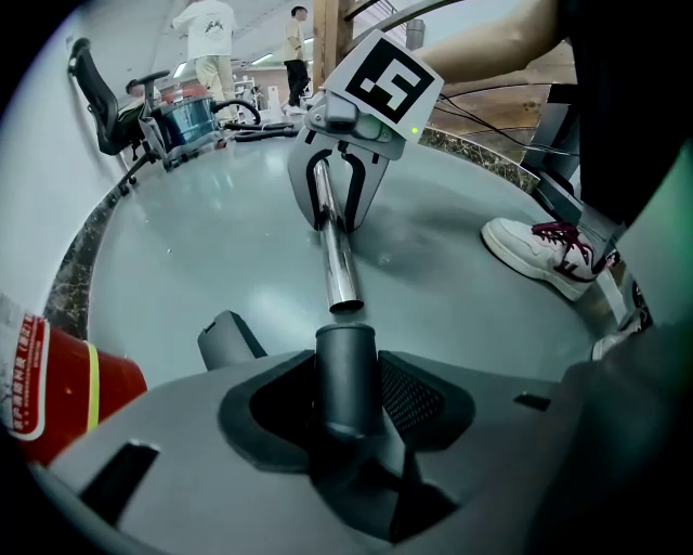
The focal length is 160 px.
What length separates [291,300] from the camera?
162 mm

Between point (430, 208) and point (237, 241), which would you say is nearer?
point (237, 241)

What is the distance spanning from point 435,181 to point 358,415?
0.522 metres

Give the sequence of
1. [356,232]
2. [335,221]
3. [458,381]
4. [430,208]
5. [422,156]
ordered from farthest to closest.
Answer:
1. [422,156]
2. [430,208]
3. [356,232]
4. [335,221]
5. [458,381]

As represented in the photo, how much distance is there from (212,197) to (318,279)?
0.355 meters

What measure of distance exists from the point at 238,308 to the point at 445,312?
223mm

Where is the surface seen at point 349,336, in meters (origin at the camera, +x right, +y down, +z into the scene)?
(0.002, 0.038, 0.095)

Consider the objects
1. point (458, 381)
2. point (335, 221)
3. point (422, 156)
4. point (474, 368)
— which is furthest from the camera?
point (422, 156)

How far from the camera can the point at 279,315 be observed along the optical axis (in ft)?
0.498

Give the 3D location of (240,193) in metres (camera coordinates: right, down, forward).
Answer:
(-0.232, -0.177, 0.301)

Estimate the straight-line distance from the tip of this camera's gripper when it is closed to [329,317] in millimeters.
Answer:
52

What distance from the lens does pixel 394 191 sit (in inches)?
12.66

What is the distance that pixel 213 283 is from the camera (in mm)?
168

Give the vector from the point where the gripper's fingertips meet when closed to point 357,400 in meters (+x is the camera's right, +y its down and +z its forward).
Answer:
(-0.002, 0.015, -0.035)

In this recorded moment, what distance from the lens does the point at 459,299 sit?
172 mm

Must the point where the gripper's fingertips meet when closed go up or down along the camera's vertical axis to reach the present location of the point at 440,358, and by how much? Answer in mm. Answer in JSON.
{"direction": "down", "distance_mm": 27}

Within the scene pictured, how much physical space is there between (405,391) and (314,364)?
0.057 metres

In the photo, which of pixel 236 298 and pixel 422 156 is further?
pixel 422 156

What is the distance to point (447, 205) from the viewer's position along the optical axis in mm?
308

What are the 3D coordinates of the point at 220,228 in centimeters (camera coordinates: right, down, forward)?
(-21.2, -7.7, 22.9)

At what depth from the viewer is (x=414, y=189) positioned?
33.9 centimetres

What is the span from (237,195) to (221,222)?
100 millimetres

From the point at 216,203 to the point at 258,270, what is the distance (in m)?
0.249

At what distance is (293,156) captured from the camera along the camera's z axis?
0.143m

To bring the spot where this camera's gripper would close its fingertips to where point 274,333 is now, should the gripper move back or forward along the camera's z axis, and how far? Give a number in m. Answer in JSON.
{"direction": "forward", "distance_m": 0.031}

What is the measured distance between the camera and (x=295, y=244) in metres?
0.211

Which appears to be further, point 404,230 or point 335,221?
point 404,230
